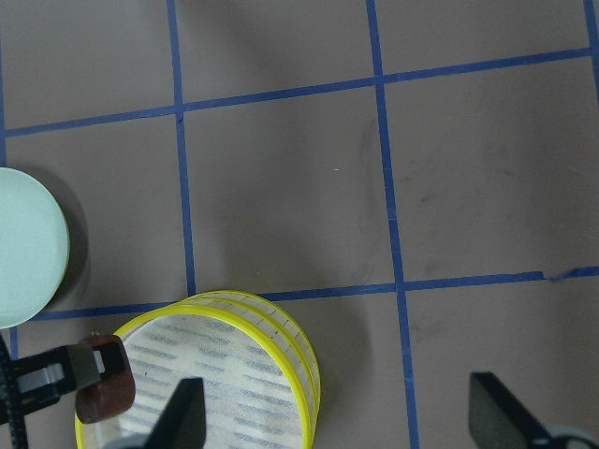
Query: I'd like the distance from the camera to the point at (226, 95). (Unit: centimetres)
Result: Its depth is about 52.4 centimetres.
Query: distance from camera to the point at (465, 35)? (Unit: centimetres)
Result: Close to 49.0 centimetres.
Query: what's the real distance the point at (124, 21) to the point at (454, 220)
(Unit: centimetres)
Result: It comes to 47.3 centimetres.
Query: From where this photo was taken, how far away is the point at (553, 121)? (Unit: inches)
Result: Estimated at 18.7 inches.
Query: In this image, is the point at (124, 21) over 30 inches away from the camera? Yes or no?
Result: no
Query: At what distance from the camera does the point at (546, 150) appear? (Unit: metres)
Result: Roughly 0.474 metres from the viewpoint.
